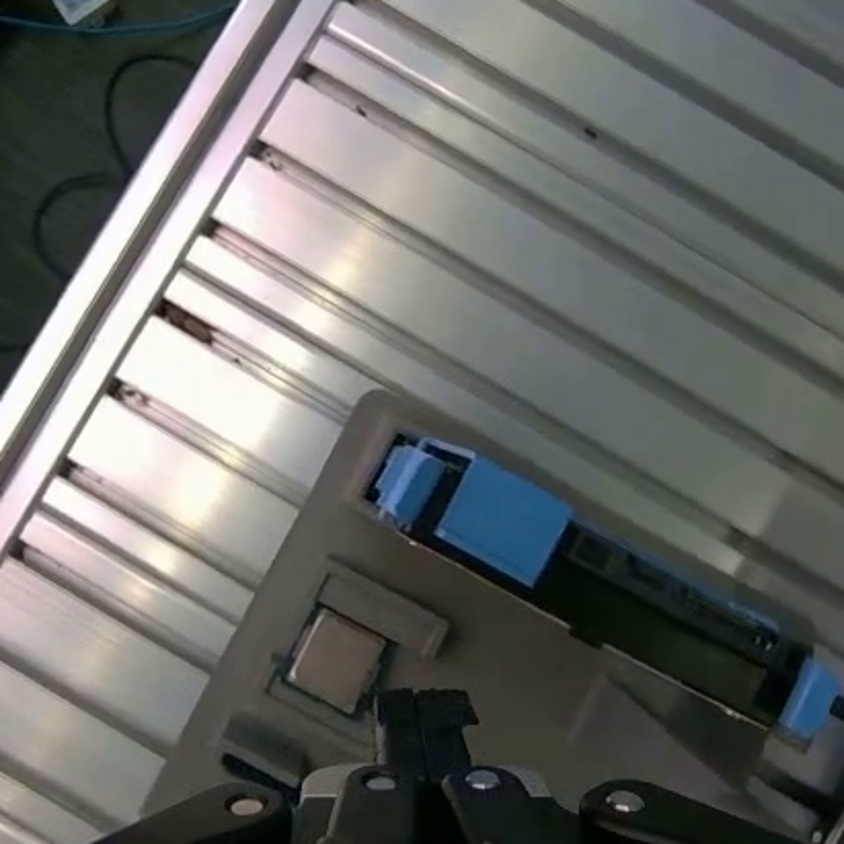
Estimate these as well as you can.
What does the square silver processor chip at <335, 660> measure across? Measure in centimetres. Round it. 3 centimetres
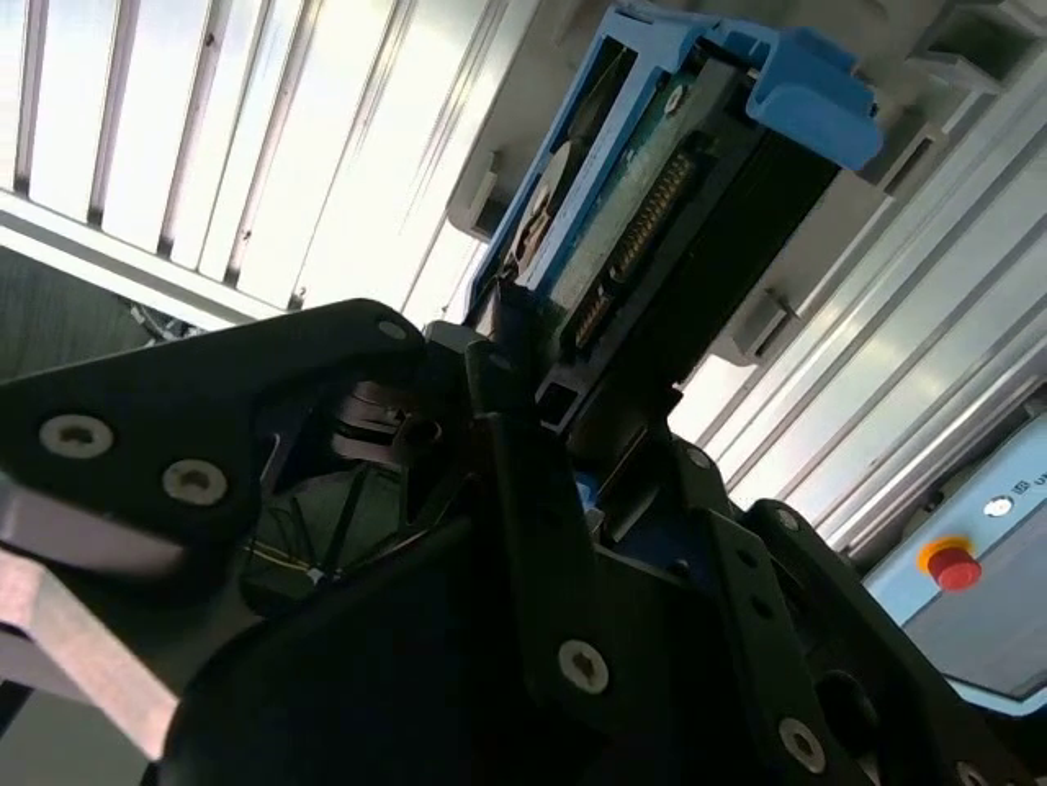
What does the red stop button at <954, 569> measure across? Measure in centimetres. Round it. 3 centimetres
